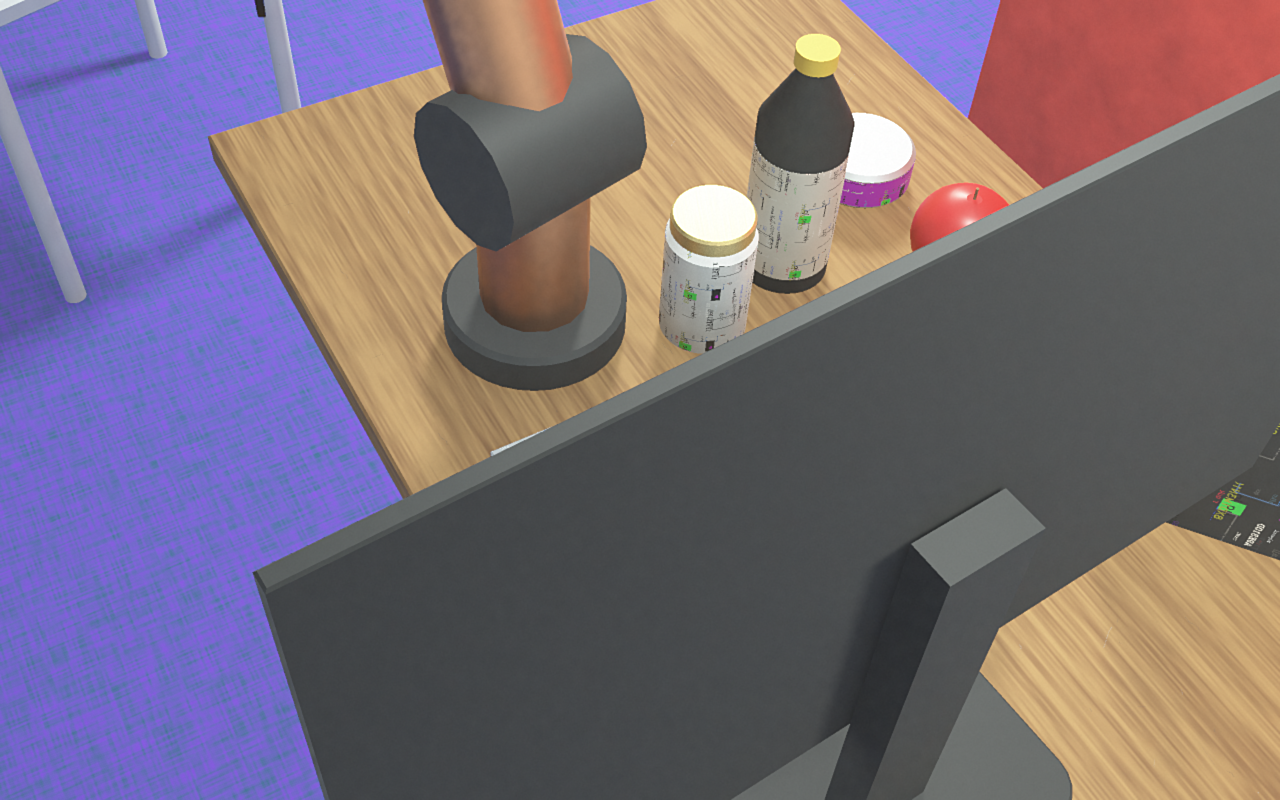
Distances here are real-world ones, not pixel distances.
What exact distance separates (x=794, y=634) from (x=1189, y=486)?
32.3cm

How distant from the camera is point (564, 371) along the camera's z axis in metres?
0.991

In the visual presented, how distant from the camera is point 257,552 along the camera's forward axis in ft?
5.476

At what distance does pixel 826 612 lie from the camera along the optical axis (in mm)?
600

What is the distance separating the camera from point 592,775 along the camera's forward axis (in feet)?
1.877

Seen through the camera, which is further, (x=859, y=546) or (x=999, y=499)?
(x=999, y=499)

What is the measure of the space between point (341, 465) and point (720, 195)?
0.917 meters

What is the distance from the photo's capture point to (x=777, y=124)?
38.22 inches

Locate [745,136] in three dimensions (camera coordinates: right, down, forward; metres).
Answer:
(0.089, -0.223, 1.194)

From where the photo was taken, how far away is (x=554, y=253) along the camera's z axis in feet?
3.086

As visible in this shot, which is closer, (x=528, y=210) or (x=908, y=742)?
(x=908, y=742)

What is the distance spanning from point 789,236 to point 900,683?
449 mm

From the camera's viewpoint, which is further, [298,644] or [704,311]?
[704,311]

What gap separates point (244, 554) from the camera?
1.667 meters

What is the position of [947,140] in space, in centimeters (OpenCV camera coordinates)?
(26.2, -22.1, 120.1)

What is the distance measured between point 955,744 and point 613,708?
0.366m

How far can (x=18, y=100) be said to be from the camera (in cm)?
217.2
